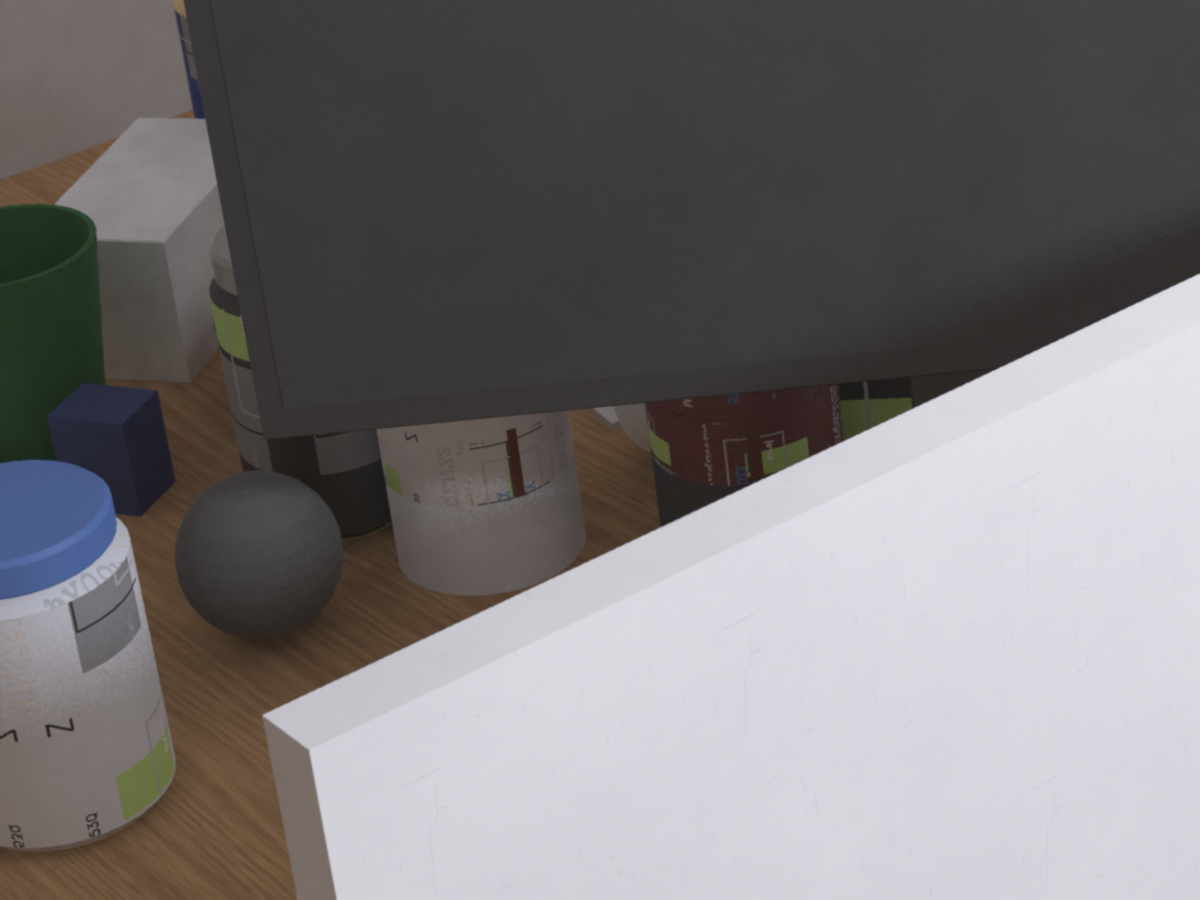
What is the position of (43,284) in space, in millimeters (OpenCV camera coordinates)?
(-232, -69, 1470)

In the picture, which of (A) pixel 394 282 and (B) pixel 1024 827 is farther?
(A) pixel 394 282

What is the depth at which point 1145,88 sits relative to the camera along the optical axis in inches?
45.99

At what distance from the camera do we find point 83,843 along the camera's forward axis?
1264 millimetres

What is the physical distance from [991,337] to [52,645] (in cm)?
34.1

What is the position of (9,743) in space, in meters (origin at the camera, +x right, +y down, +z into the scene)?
(-0.207, 0.103, 1.237)

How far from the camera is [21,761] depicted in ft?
4.069

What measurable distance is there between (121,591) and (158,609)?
0.170 m

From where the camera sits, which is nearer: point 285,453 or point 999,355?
point 999,355

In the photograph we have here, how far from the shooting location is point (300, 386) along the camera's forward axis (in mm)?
1225

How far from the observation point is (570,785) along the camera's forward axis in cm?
82.7

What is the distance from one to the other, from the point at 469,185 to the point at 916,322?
161 mm

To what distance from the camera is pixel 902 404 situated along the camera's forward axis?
4.633 feet

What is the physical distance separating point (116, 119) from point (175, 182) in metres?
2.683

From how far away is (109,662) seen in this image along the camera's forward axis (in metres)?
1.239

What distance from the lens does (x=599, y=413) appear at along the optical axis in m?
1.503

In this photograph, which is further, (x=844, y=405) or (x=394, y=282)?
(x=844, y=405)

